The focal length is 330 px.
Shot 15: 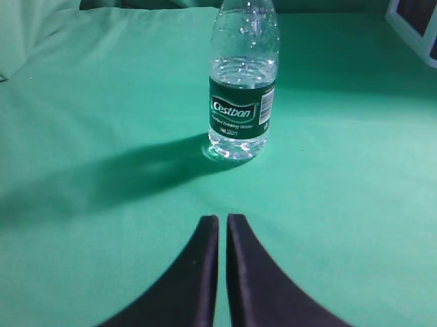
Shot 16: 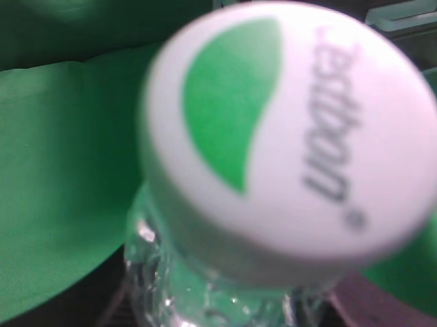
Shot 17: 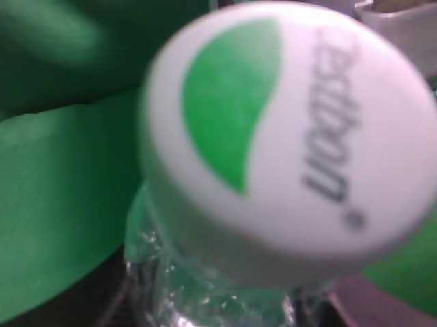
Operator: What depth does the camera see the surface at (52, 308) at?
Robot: 7 cm
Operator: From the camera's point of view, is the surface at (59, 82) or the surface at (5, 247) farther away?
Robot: the surface at (59, 82)
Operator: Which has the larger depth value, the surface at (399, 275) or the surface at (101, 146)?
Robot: the surface at (101, 146)
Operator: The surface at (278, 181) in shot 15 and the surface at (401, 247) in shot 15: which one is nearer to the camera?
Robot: the surface at (401, 247) in shot 15
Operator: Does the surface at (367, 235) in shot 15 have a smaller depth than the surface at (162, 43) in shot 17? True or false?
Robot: true
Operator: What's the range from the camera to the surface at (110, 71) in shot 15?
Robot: 48 cm
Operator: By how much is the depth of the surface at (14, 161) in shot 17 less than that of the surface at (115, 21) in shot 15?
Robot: 9 cm
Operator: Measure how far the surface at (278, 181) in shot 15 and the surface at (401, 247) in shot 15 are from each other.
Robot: 11 cm
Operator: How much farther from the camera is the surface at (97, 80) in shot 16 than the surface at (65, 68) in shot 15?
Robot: 8 cm
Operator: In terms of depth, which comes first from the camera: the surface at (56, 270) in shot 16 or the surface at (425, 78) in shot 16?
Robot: the surface at (56, 270) in shot 16
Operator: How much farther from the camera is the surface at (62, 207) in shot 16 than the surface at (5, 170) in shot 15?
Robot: 11 cm
